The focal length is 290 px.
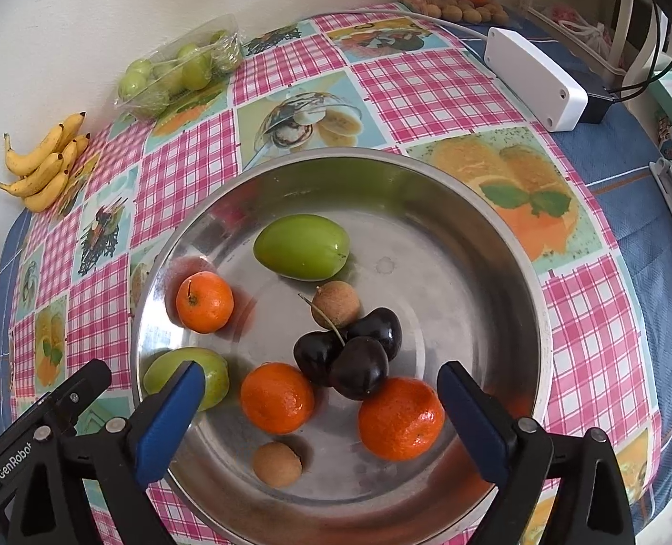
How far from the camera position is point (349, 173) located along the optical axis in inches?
6.57

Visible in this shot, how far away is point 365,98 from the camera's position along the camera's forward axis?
22.0 cm

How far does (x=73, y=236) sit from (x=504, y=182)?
0.463 m

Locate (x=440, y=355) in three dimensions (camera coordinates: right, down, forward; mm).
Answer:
(56, 44, 145)

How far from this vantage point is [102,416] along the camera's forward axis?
0.565 feet

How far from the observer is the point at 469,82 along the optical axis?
20.7 cm

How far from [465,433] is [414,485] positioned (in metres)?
0.072

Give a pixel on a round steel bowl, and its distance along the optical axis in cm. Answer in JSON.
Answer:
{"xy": [486, 221], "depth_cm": 13.1}

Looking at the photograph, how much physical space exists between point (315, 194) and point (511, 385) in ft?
0.513

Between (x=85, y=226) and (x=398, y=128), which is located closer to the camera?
(x=398, y=128)

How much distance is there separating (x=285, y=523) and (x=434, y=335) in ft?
0.443

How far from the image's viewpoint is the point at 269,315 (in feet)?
0.567

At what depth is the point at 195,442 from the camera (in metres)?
0.143

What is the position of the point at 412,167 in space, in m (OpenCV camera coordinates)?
(0.042, -0.057, 0.149)

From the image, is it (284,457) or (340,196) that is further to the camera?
(340,196)

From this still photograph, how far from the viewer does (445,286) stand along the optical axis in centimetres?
15.5

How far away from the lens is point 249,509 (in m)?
0.120

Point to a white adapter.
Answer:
[534, 79]
